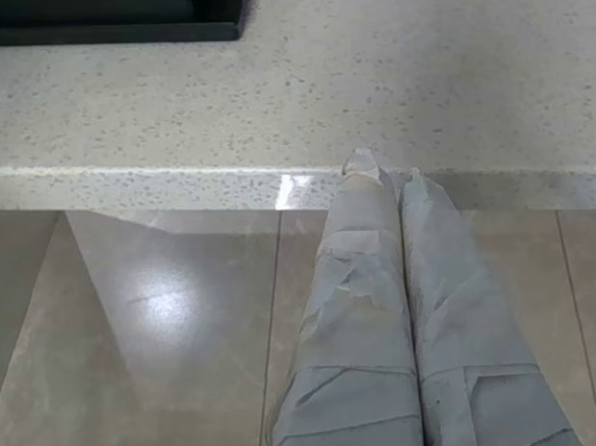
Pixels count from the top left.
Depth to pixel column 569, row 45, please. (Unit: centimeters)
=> 37.2 cm
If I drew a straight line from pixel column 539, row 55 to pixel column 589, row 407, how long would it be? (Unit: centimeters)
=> 94.6 cm
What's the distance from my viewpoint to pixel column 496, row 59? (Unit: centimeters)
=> 37.0 cm
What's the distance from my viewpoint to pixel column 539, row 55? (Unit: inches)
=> 14.6 in
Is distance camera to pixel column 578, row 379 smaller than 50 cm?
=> no
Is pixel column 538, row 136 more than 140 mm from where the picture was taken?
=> yes
